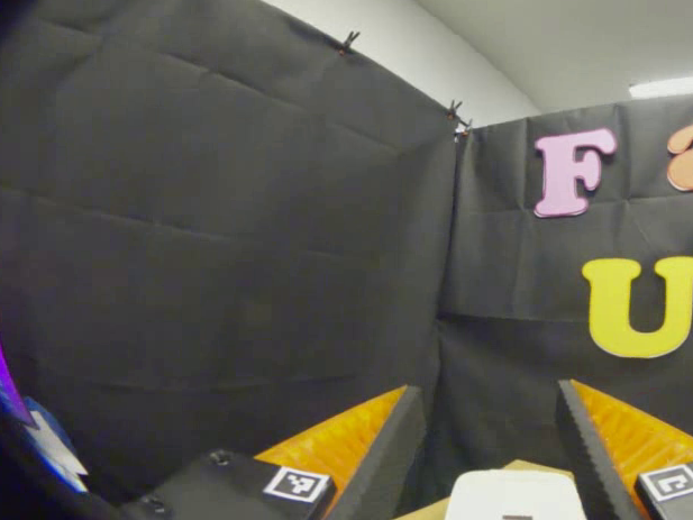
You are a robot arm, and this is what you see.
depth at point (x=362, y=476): 8 cm.
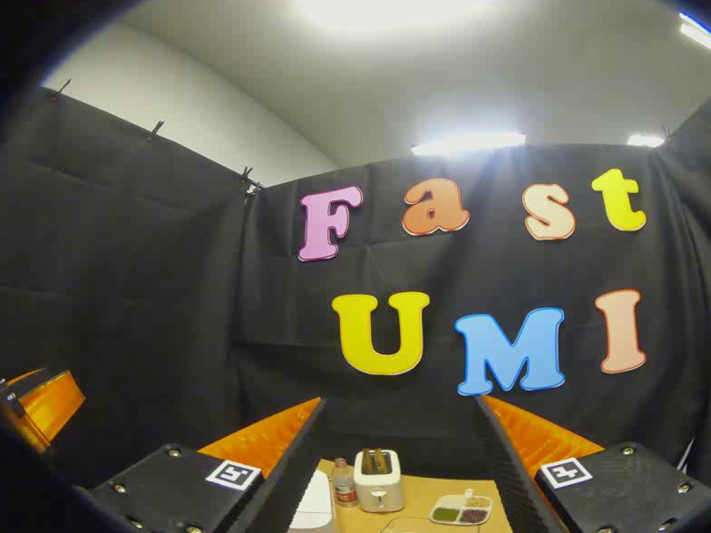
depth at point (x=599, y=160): 77 cm.
